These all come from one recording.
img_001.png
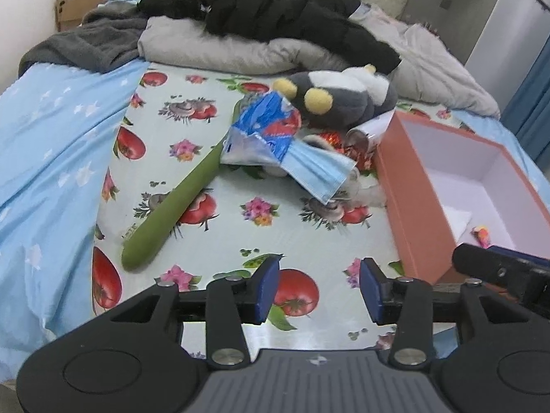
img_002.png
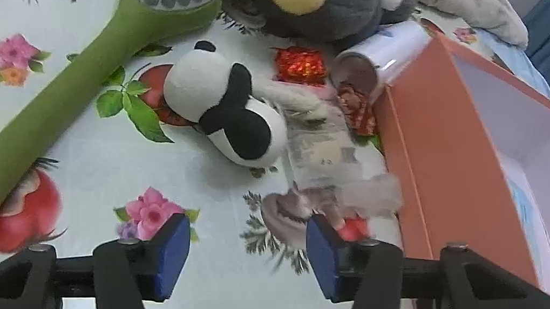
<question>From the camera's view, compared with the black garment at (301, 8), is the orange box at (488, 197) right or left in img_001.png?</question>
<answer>right</answer>
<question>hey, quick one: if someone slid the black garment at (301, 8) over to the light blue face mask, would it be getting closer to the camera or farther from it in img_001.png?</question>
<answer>closer</answer>
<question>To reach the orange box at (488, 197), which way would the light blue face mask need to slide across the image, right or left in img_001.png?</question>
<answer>right</answer>
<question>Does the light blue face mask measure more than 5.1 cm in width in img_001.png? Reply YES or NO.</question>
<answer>YES</answer>
